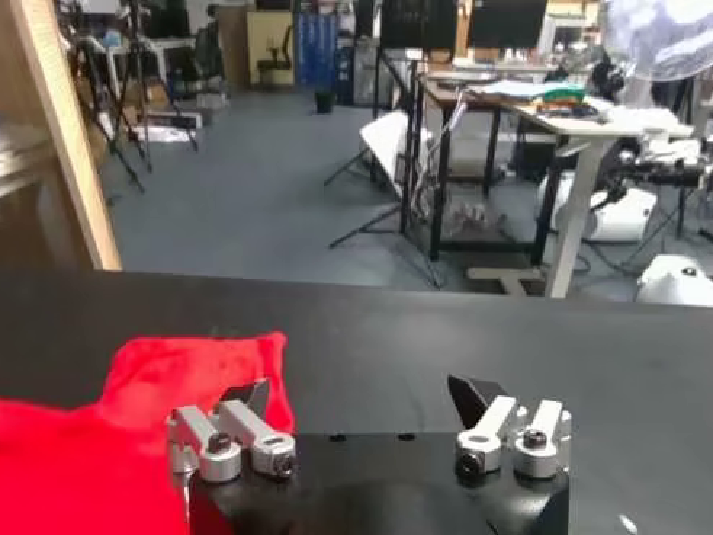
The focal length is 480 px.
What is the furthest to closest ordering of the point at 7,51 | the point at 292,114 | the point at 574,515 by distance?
1. the point at 292,114
2. the point at 7,51
3. the point at 574,515

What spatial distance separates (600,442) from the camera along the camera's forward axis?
1.103 ft

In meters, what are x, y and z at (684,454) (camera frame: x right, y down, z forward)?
(0.224, 0.127, 0.329)

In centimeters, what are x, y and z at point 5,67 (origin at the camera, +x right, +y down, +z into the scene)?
(-91.1, -51.7, 120.5)

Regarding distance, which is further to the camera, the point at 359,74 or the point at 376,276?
the point at 359,74

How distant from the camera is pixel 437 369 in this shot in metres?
0.399

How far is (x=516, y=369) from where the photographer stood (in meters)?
0.401

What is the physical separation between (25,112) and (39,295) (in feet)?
3.469

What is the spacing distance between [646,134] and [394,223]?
1579 millimetres

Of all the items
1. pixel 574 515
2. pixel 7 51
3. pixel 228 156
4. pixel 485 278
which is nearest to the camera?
pixel 574 515

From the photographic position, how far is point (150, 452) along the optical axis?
0.308m

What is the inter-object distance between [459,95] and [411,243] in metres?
0.751

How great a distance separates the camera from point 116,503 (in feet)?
0.911

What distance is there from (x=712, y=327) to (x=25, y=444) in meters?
0.580

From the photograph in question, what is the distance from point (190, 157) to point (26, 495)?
152.54 inches

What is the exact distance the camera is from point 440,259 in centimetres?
232.1

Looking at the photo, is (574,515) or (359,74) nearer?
(574,515)

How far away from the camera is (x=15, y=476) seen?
0.945 feet

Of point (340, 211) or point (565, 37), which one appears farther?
point (565, 37)

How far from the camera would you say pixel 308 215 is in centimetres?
281.6

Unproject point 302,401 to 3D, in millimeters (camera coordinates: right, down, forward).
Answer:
(-41, 102, 362)

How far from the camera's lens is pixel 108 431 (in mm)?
315

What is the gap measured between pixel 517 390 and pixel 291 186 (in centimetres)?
300.2
